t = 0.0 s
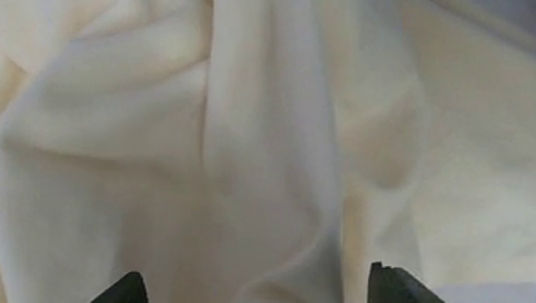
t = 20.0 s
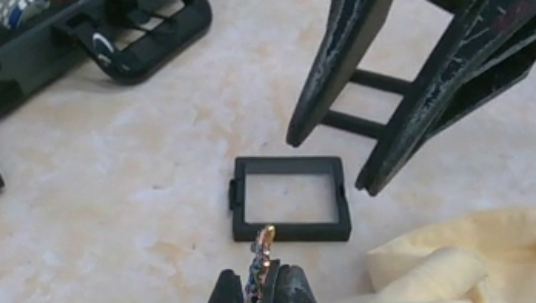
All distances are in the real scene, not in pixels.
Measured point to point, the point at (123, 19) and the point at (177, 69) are 62 mm apart.
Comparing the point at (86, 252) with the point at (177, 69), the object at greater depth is the point at (177, 69).
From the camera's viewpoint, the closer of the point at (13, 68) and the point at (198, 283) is the point at (198, 283).
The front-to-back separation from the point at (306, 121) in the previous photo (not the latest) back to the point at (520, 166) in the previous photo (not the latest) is 53 mm.
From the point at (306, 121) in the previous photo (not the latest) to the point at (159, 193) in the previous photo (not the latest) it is 41 mm.
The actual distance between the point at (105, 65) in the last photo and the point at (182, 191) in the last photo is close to 138 mm.
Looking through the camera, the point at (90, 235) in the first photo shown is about 154 mm away.
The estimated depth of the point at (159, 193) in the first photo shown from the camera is 163 mm.
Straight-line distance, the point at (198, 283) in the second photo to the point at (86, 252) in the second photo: 71 mm.
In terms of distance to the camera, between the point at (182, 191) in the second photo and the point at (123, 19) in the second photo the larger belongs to the point at (123, 19) in the second photo.
